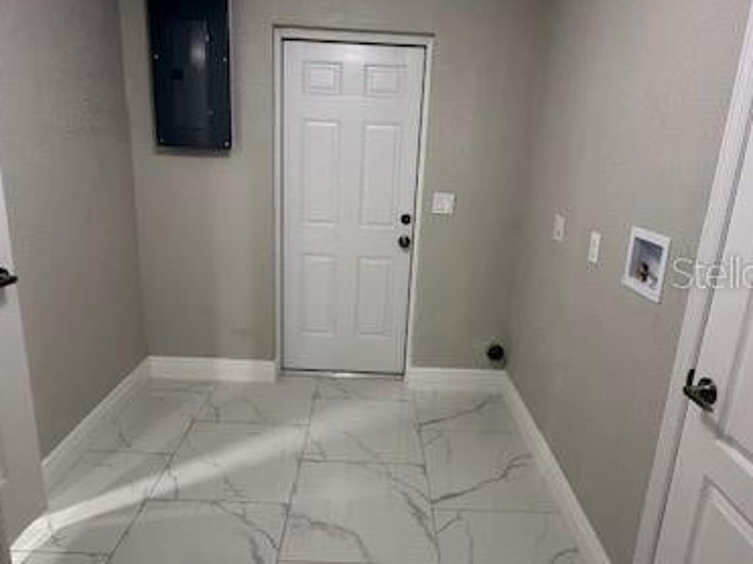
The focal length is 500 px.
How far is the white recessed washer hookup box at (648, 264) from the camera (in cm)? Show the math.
Endpoints: (651, 231), (640, 295)
Real span ~ 20.6 cm
Span in the image = sqrt((651 - 640)**2 + (295 - 231)**2) = 65 px
Depth = focal length * real span / span in the image = 500 * 20.6 / 65 = 158.5 cm
